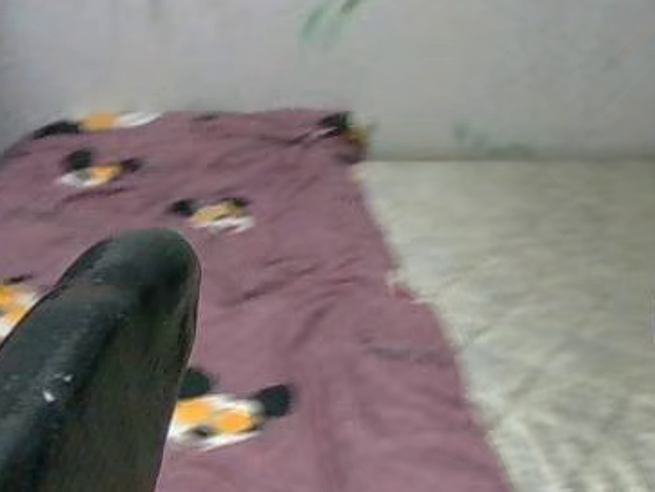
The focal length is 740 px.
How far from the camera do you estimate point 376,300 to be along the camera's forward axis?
0.878 metres

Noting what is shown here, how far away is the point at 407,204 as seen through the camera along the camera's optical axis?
1.218 meters

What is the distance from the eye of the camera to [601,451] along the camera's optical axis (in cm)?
67.3

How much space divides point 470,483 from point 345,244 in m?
0.464

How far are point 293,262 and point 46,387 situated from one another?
2.934ft

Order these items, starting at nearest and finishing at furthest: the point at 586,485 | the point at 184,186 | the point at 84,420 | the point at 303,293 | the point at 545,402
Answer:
the point at 84,420 < the point at 586,485 < the point at 545,402 < the point at 303,293 < the point at 184,186

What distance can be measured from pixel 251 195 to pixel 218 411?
1.643ft

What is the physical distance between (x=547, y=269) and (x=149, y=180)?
0.610 metres

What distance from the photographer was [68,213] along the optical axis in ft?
3.459

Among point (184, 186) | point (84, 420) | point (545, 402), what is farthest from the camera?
point (184, 186)

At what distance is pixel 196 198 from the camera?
1.114 meters

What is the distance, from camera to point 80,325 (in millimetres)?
74

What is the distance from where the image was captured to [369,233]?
3.488 feet

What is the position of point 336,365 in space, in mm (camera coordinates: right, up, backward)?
(11, -122, -759)

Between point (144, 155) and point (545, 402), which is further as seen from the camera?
point (144, 155)

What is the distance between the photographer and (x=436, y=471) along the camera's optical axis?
61.9 centimetres

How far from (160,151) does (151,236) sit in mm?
1171

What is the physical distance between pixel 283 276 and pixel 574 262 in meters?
0.418

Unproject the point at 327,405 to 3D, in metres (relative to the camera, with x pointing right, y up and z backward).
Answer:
(0.001, -0.150, -0.703)

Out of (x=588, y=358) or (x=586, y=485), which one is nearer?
(x=586, y=485)

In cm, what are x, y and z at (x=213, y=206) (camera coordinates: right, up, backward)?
(-16.5, 5.9, -110.2)

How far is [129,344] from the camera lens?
7.8cm
